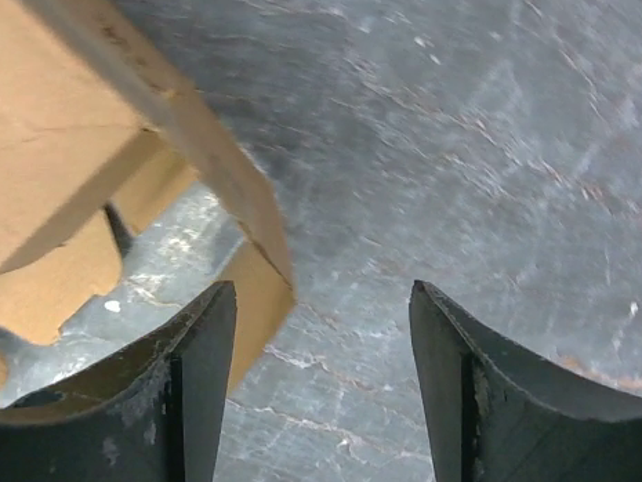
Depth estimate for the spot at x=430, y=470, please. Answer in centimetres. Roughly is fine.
35
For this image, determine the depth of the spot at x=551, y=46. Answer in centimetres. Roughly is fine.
24
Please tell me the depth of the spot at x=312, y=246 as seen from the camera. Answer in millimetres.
270
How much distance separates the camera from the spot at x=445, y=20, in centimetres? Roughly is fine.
23
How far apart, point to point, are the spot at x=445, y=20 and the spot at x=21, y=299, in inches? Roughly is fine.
9
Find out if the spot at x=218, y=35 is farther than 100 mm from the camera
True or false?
true
